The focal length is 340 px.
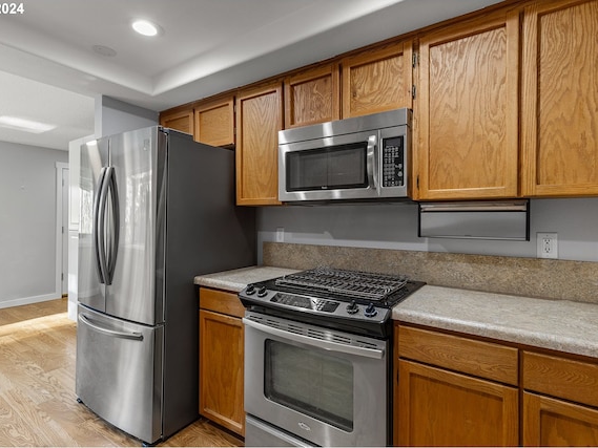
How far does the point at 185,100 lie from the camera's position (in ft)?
8.78

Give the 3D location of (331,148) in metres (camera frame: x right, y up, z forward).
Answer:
(0.19, 0.43, 1.87)

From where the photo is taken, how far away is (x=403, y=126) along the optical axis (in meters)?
1.64

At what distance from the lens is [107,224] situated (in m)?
2.11

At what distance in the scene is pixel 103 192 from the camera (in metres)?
2.10

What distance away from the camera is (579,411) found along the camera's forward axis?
1.03 m

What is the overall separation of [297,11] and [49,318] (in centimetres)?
481

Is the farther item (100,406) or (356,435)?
(100,406)

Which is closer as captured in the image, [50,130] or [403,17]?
[403,17]

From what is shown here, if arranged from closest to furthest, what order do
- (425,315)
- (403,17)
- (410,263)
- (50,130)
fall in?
(425,315) < (403,17) < (410,263) < (50,130)

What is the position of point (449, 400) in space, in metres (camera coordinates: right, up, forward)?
(0.58, -0.68, 1.28)

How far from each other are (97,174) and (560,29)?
2570mm

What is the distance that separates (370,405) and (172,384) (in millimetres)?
1216

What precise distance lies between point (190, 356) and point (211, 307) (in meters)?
0.34

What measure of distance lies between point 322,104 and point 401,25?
0.58m

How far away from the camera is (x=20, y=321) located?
14.3 feet

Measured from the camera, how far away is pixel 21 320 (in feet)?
14.4

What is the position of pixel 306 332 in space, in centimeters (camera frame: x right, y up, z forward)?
(4, -50, 156)

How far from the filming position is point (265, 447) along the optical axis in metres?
1.74

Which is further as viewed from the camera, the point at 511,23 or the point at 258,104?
the point at 258,104

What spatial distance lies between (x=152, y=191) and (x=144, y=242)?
296 millimetres

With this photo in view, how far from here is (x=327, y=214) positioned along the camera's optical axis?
92.5 inches

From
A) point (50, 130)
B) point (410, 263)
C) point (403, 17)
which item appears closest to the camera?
point (403, 17)
